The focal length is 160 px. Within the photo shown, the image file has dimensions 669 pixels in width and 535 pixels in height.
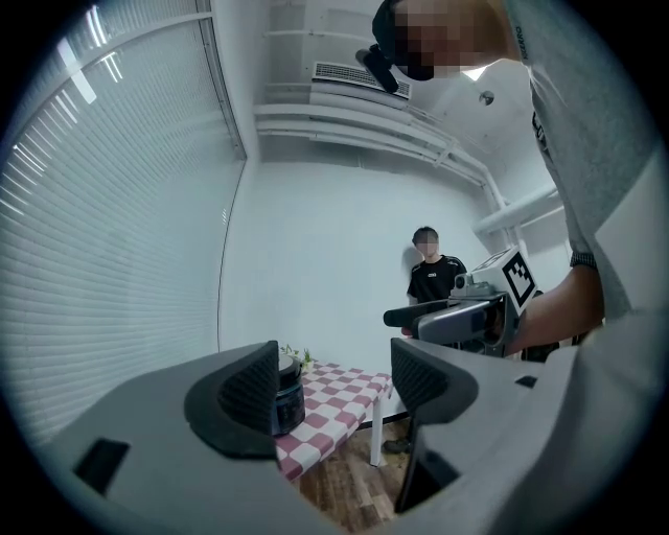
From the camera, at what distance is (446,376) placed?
0.139 ft

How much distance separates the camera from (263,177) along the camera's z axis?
134.0 cm

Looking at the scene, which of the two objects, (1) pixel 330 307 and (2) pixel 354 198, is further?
(2) pixel 354 198

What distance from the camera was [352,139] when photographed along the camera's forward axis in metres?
1.29

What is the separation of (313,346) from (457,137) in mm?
2836

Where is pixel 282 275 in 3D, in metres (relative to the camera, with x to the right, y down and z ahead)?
(-0.412, 0.088, 1.183)

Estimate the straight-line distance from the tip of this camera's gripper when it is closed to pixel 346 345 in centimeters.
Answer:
119.2

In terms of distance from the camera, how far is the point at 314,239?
1.28 metres

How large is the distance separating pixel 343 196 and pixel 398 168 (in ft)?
2.93

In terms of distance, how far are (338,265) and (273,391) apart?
1205 millimetres

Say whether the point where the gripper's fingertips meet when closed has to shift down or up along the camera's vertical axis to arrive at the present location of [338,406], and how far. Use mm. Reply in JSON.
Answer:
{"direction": "down", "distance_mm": 510}

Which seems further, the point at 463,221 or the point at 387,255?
the point at 463,221

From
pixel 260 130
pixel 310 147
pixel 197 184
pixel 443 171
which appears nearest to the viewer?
pixel 197 184

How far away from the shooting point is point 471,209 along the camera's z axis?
179.4 cm

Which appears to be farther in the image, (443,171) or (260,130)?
(443,171)

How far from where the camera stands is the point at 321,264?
1251 millimetres

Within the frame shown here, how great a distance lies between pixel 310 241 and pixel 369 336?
2.996ft

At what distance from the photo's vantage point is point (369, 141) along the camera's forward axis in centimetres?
132.1

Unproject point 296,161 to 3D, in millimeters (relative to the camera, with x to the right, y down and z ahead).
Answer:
(-411, -1071, 1444)

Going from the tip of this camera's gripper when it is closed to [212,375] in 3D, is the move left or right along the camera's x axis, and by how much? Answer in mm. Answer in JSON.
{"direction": "left", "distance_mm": 50}

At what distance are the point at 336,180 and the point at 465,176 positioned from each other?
175.8 centimetres

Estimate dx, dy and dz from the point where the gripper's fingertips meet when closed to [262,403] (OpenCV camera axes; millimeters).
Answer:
(-44, 16, -52)

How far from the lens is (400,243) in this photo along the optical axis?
1.42 meters

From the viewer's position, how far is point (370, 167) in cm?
158.2

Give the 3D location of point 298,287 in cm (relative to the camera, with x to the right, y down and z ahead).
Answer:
(-28.8, 18.4, 118.3)

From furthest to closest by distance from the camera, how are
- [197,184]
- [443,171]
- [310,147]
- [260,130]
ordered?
[443,171] > [310,147] > [260,130] > [197,184]

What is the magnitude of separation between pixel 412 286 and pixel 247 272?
1390mm
